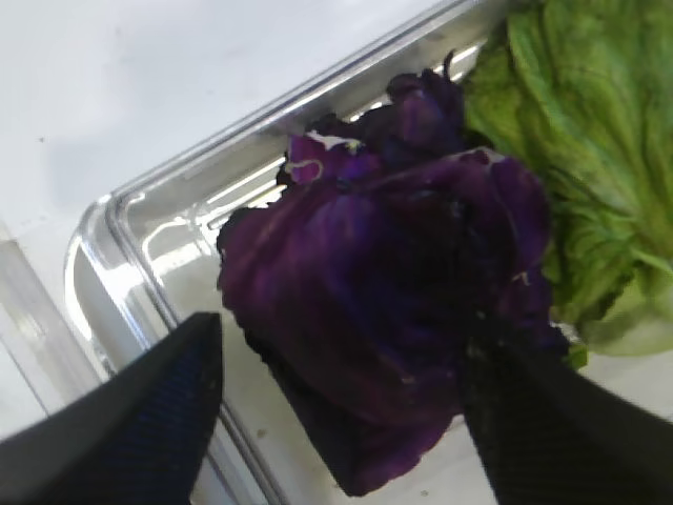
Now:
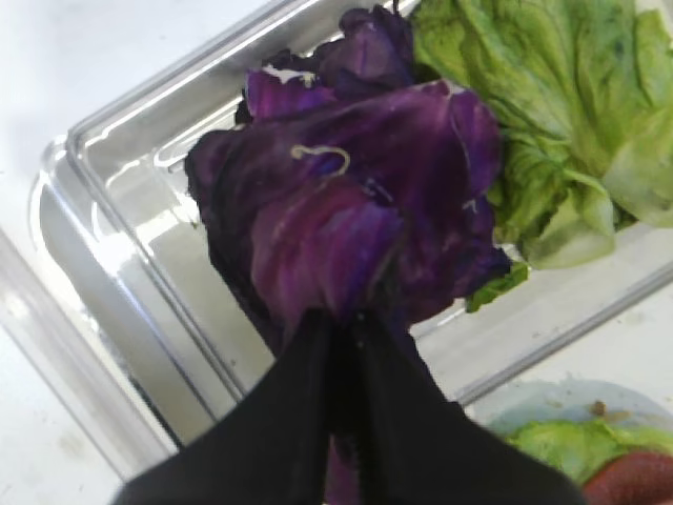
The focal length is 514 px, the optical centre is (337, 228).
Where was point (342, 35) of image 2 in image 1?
[389, 101]
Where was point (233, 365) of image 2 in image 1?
[259, 438]
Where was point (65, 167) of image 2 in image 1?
[105, 225]
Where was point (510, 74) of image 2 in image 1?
[571, 144]
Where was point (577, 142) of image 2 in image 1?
[645, 220]
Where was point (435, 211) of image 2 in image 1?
[486, 291]
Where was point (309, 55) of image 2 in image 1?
[355, 120]
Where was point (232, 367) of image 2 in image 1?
[260, 440]
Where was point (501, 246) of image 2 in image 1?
[557, 325]
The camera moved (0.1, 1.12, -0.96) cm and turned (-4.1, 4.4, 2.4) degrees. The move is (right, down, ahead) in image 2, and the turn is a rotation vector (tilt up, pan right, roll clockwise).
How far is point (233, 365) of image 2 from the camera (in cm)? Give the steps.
In image 1: (259, 438)
Lens distortion: small
With the camera's turn undone = (259, 438) rotated by (4.1, -4.4, -2.4) degrees = (229, 403)
Parallax in y = 403 - 365 = 38 px
Pixels from centre = 403 - 228 = 175 px
Depth = (focal length * move down - pixels from centre * move ahead) / parallax = (514 * 1.12 - 175 * (-0.96)) / 38 = (575.68 - (-168)) / 38 = 743.68 / 38 = 19.6 cm
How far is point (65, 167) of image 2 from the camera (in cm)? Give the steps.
In image 1: (105, 225)
Lens distortion: small
With the camera's turn undone = (105, 225) rotated by (4.1, -4.4, -2.4) degrees = (54, 198)
Parallax in y = 198 - 167 = 31 px
Pixels from centre = 198 - 228 = -30 px
Depth = (focal length * move down - pixels from centre * move ahead) / parallax = (514 * 1.12 - (-30) * (-0.96)) / 31 = (575.68 - 28.8) / 31 = 546.88 / 31 = 17.6 cm
